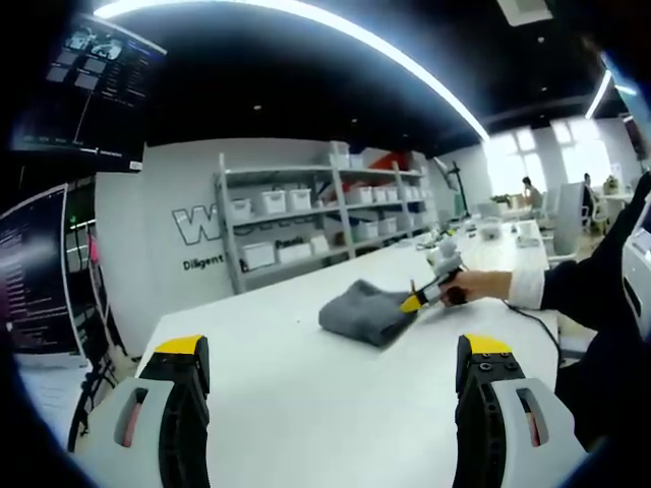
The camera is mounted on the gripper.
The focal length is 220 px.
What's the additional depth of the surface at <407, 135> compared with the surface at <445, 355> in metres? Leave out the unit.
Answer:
3.83
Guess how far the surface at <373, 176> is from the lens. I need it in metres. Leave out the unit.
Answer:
3.67
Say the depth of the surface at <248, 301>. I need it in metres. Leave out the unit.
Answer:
0.86
